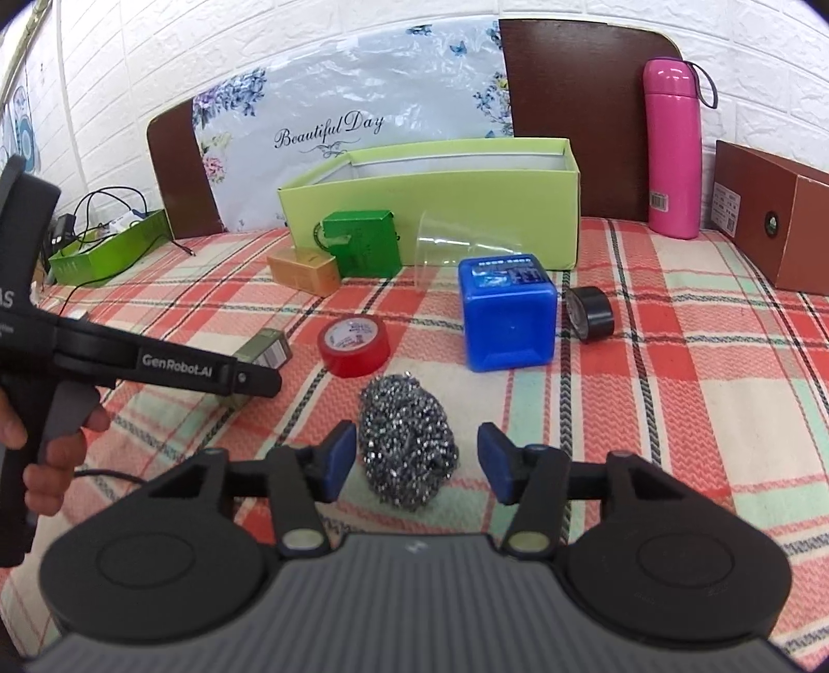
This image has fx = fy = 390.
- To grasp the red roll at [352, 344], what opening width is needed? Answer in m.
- 0.044 m
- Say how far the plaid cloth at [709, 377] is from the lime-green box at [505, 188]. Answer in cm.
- 20.3 cm
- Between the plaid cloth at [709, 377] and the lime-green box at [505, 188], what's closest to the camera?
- the plaid cloth
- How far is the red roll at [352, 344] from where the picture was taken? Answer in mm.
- 243 mm
